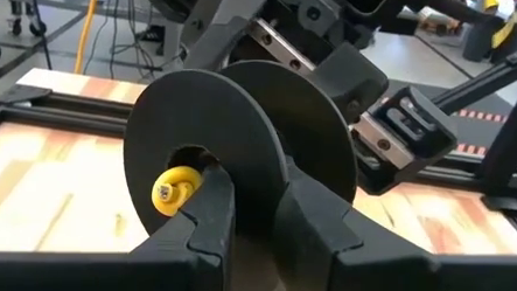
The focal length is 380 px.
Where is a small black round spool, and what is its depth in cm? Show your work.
Position in the image: (300, 110)
Edge pixels: (255, 61), (355, 185)
Apparent size = √((355 − 255)² + (185 − 61)²) = 159 px
Physical size ≈ 5.0 cm
Depth = focal length × physical size ÷ apparent size = 380 × 5.0 ÷ 159 = 11.9 cm
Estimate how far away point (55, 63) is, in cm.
232.6
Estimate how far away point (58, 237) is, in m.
0.382
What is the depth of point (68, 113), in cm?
55.4
